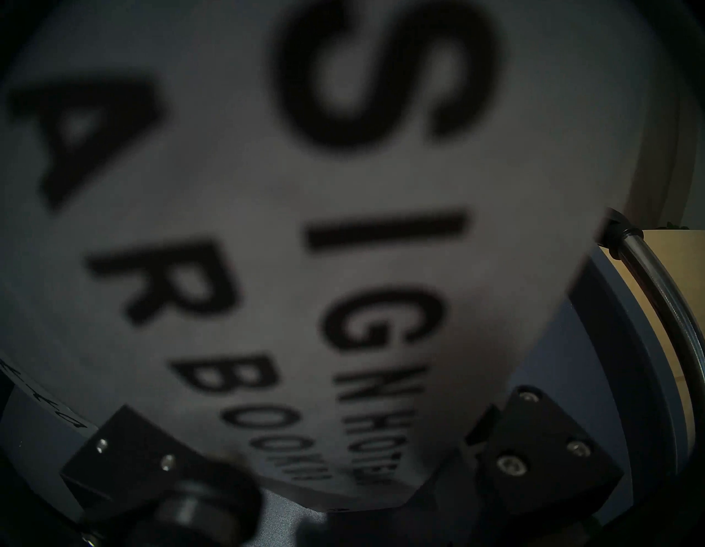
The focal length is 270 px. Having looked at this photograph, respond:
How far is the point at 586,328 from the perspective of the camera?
0.556ft

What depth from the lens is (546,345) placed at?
171 mm

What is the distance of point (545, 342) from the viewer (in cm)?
17.3
